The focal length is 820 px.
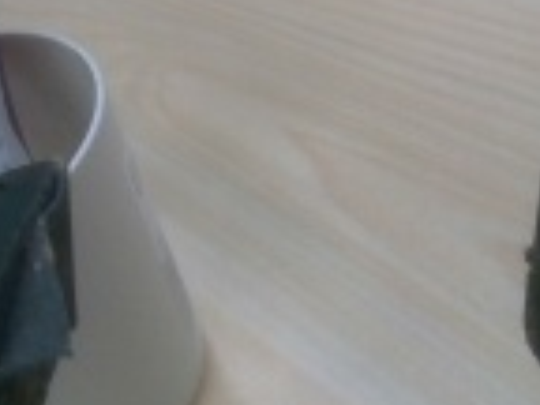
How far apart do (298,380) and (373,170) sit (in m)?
0.08

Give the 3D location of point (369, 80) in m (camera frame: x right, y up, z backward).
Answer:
(0.036, 0.045, -0.302)

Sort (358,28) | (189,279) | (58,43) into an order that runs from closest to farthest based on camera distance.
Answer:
(58,43)
(189,279)
(358,28)

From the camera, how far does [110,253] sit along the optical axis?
17.1 centimetres

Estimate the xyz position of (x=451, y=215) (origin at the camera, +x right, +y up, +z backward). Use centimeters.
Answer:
(5.5, -0.4, -25.3)

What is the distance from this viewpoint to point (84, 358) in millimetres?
183

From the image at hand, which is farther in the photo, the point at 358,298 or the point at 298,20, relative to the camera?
the point at 298,20

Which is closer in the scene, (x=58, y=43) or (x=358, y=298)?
(x=58, y=43)

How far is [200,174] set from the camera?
28.8 centimetres

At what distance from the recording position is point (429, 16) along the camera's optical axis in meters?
0.32

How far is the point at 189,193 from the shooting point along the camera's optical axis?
282 mm

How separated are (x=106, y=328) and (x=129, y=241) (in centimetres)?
2.1

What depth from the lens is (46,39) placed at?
18.6 cm

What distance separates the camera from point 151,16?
0.36m

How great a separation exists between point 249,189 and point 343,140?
3.7 centimetres

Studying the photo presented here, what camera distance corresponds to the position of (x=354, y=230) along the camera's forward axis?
25.7 cm

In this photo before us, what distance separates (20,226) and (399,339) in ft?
0.53

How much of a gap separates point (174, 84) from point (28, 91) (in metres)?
0.13

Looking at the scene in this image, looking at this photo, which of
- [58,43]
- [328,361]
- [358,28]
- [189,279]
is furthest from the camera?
[358,28]

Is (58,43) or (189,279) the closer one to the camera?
(58,43)

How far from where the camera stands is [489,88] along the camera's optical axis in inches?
11.32

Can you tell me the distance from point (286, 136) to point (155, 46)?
88 millimetres

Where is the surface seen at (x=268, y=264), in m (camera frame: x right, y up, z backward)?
(-0.001, -0.019, -0.254)
